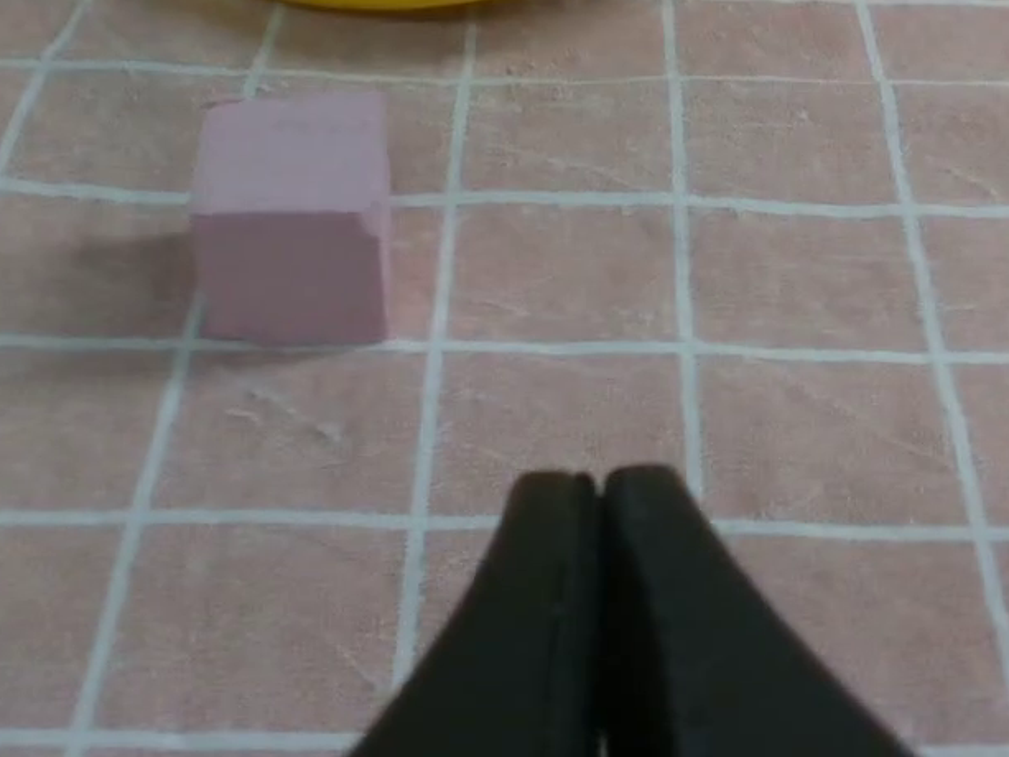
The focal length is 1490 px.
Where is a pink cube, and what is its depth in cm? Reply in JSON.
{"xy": [293, 178], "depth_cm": 27.4}
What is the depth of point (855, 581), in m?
0.253
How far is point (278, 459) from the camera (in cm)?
27.1
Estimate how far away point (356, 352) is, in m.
0.290
